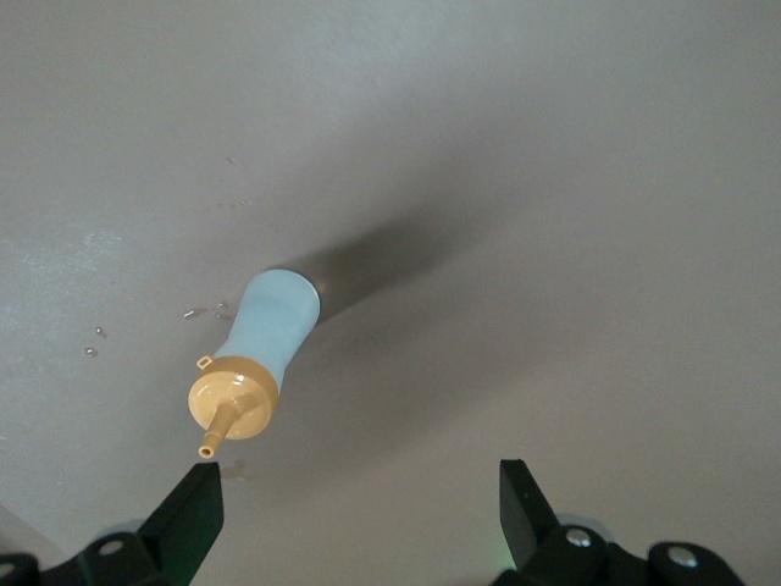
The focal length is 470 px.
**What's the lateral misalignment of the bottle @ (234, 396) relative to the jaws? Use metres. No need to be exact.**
left by 0.09 m

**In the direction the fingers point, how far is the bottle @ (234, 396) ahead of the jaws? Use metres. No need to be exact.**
approximately 0.13 m

